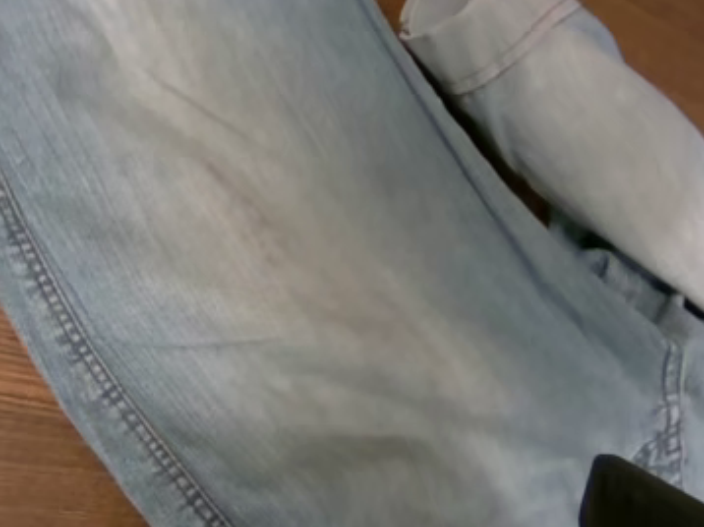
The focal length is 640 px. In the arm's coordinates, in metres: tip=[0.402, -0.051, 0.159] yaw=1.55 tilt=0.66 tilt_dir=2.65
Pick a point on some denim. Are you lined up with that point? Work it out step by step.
Denim: pixel (351, 368)
Going straight down, the gripper lands at: (134, 392)
Offset right in the picture ≈ 0.097 m
Offset up in the picture ≈ 0.009 m
Picture right, in the arm's axes = (cos(yaw), sin(yaw)) = (cos(1.55), sin(1.55)) = (0.021, 1.000)
Picture up, in the arm's axes = (-sin(yaw), cos(yaw)) = (-1.000, 0.021)
Move = offset right * picture right + offset up * picture up = 0.097 * (0.021, 1.000) + 0.009 * (-1.000, 0.021) = (-0.007, 0.097) m
Target = tip + move = (0.402, -0.051) + (-0.007, 0.097) = (0.395, 0.046) m
Distance to move = sqrt((-0.007)^2 + 0.097^2) = 0.097 m
Lined up (within 0.02 m)? 0.097 >= 0.02, so no
